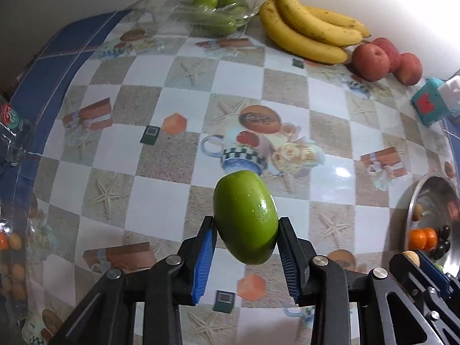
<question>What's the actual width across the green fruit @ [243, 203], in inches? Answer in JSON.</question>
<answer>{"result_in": 1.3}</answer>
